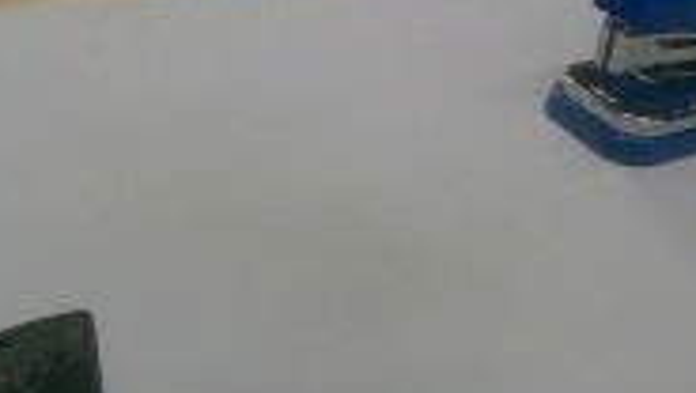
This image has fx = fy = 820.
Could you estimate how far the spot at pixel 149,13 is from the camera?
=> Depth: 402 mm.
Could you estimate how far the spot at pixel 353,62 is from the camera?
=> Depth: 366 mm.
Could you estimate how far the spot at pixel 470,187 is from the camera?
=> Depth: 286 mm.
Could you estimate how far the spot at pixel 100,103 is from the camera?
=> Depth: 329 mm.
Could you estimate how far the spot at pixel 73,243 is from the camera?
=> Depth: 255 mm.
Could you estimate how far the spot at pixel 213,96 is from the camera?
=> Depth: 337 mm.
